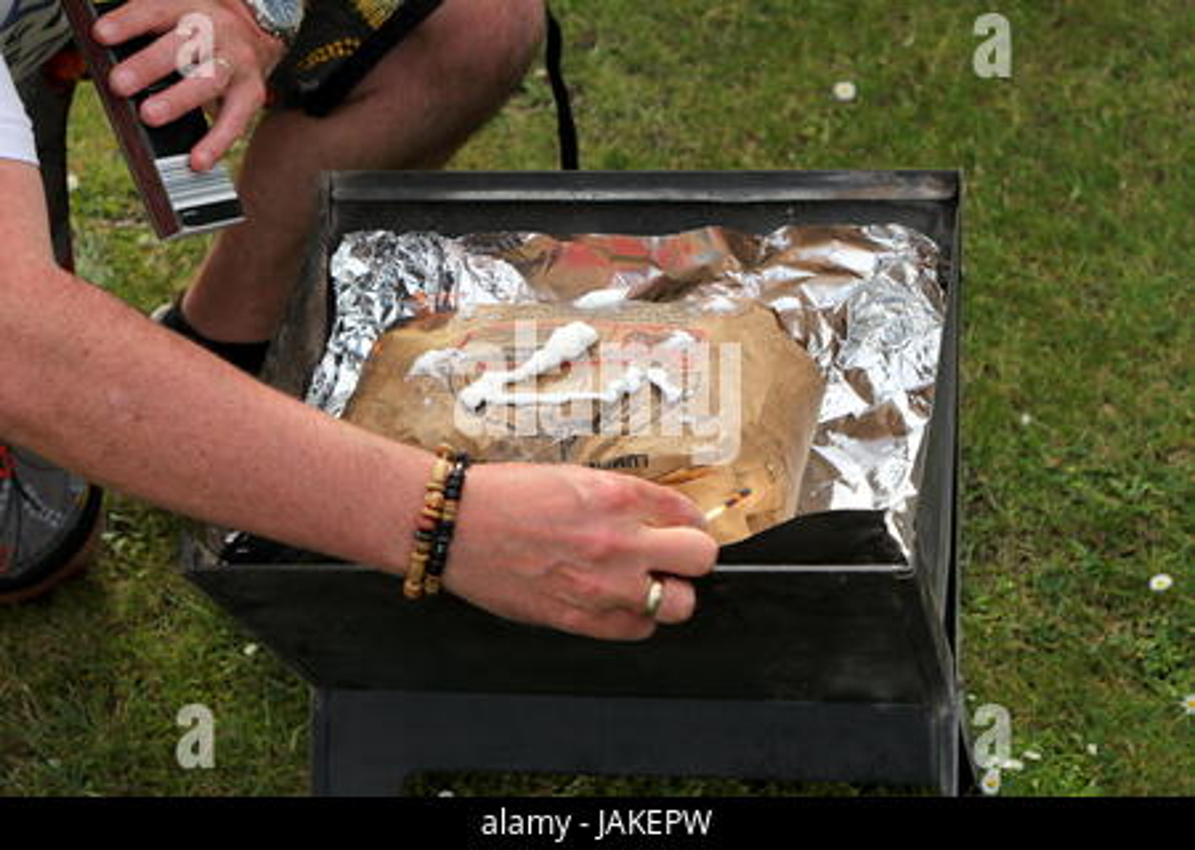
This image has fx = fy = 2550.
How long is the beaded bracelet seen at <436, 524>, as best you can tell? 67 mm
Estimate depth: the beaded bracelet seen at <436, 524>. 1114 mm
